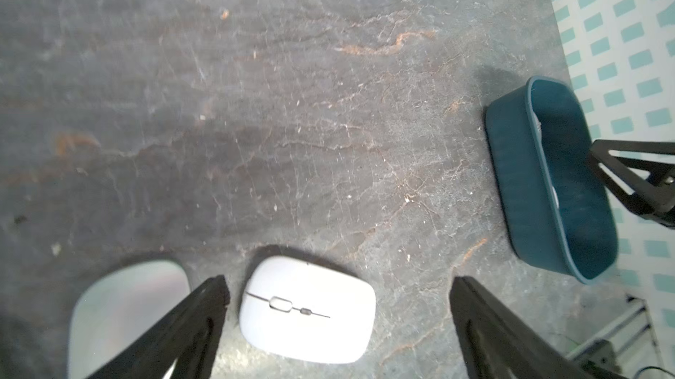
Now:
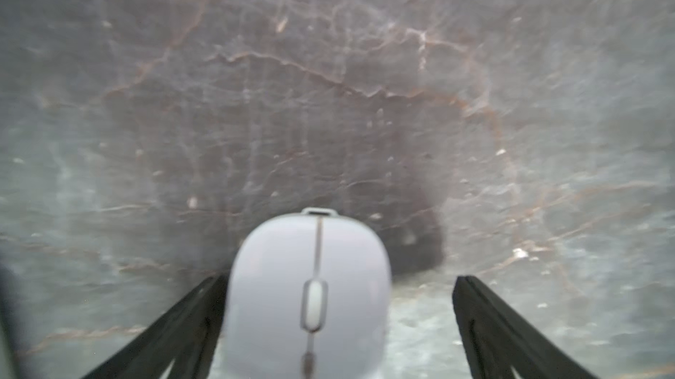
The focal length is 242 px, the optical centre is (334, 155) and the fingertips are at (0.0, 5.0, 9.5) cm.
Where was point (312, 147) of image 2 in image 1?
[318, 172]
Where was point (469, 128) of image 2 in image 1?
[371, 154]
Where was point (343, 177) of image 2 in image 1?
[333, 182]
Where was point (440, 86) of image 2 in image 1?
[356, 141]
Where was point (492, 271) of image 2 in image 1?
[400, 210]
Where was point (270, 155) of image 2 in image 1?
[304, 179]
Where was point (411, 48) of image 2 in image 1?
[343, 130]
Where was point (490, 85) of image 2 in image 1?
[372, 137]
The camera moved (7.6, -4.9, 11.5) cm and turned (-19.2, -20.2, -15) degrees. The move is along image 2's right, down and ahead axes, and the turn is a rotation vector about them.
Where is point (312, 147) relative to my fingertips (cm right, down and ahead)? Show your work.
Match in image 1: (318, 172)
Lens distortion: small
With the camera's turn undone = (318, 172) rotated by (19.2, 20.2, 15) degrees = (413, 95)
Shift in x = 413 - 312 = 101 px
Pixels from centre = 413 - 334 = 79 px
Depth = (focal length * move right - pixels from centre * move ahead) / shift = (242 * 7.6 - 79 * 11.5) / 101 = (1839.2 - 908.5) / 101 = 930.7 / 101 = 9.2 cm
Right of the camera = (x - centre x) * depth / focal length = (312 - 334) * 9.2 / 242 = -0.8 cm
Down from the camera = (y - centre y) * depth / focal length = (147 - 155) * 9.2 / 242 = -0.3 cm
Offset = (right, down, depth) - fingertips = (-0.8, -0.3, 9.2) - (0.0, 5.0, 9.5) = (-0.8, -5.3, -0.3) cm
Between the fingers? no
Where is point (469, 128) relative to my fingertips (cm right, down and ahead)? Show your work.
Match in image 1: (371, 154)
Lens distortion: small, but non-square pixels can throw off triangulation
Estimated depth: about 9.7 cm
Right of the camera = (x - centre x) * depth / focal length = (469 - 334) * 9.7 / 242 = 5.4 cm
Down from the camera = (y - centre y) * depth / focal length = (128 - 155) * 9.7 / 242 = -1.1 cm
Offset = (right, down, depth) - fingertips = (5.4, -1.1, 9.7) - (0.0, 5.0, 9.5) = (5.4, -6.1, 0.2) cm
Between the fingers? no
